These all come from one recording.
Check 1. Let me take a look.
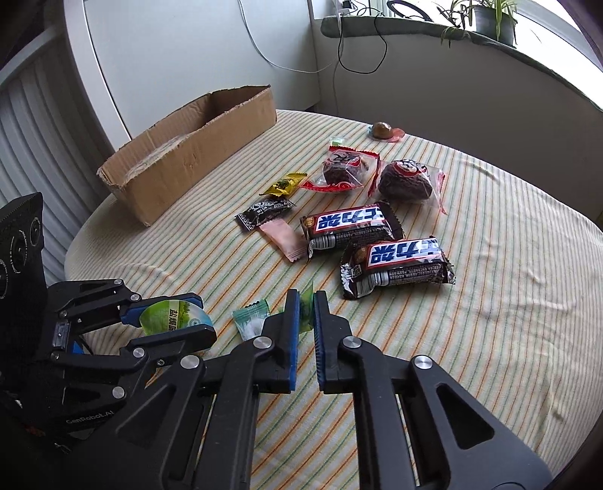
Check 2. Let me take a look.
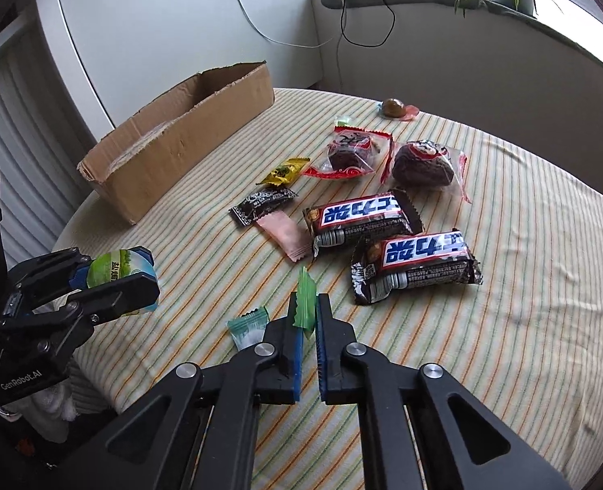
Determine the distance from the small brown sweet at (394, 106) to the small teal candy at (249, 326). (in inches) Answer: 10.4 inches
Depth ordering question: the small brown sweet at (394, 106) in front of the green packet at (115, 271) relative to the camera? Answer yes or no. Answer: No
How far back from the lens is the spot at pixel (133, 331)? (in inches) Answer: 5.7 inches
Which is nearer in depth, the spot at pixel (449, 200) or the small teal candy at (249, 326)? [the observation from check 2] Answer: The small teal candy at (249, 326)
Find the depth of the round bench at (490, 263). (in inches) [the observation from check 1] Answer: 5.6 inches
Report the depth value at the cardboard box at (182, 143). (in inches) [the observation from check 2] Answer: 8.6 inches
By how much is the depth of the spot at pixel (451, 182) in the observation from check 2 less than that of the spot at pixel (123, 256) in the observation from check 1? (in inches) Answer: 1.4 inches
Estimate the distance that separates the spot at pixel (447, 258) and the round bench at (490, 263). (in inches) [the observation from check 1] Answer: 1.7 inches
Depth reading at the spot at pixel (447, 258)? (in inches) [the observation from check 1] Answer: 6.1 inches
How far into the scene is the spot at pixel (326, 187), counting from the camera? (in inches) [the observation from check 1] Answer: 7.6 inches
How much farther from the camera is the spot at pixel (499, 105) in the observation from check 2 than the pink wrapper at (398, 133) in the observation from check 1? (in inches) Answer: 5.1 inches
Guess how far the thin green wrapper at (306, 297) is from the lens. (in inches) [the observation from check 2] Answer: 4.1 inches
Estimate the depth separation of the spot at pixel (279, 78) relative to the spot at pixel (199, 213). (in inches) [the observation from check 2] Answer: 13.7 inches
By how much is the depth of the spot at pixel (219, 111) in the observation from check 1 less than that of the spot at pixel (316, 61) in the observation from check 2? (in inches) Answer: 9.1 inches
